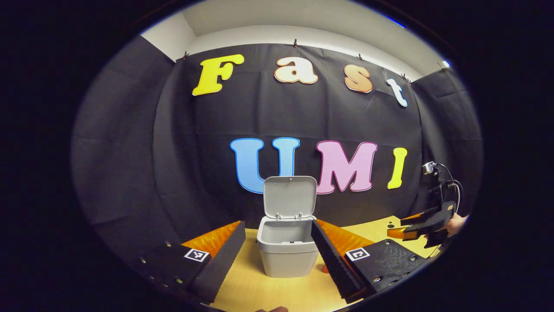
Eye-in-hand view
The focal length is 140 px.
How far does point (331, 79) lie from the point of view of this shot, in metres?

0.610 m

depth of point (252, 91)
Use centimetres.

62.6 cm

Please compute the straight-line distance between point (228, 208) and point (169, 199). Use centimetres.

37.0 cm

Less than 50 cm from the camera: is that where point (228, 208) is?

no

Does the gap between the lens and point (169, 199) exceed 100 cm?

no

